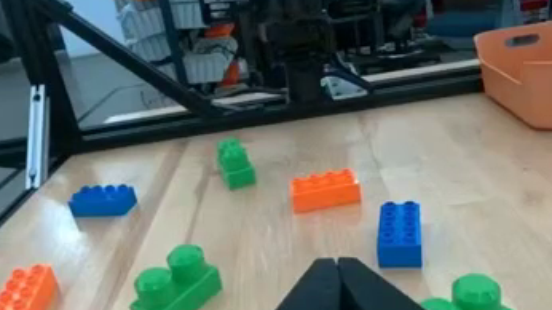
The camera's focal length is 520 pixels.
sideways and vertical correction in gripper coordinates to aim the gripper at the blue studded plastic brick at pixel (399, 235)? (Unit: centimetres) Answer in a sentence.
The in-plane displacement from the gripper axis to the blue studded plastic brick at pixel (399, 235) amounts to 7.5 cm to the right and 11.0 cm down.
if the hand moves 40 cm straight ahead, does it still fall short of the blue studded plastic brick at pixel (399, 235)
no
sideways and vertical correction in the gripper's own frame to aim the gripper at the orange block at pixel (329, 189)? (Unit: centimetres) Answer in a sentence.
To line the gripper up with the orange block at pixel (329, 189) in its own frame, it should move 3.1 cm to the right and 11.0 cm down.
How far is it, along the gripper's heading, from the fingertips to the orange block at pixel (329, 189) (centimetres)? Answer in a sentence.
Projected onto the approach axis, the distance from the fingertips to the orange block at pixel (329, 189) comes to 35.0 cm.
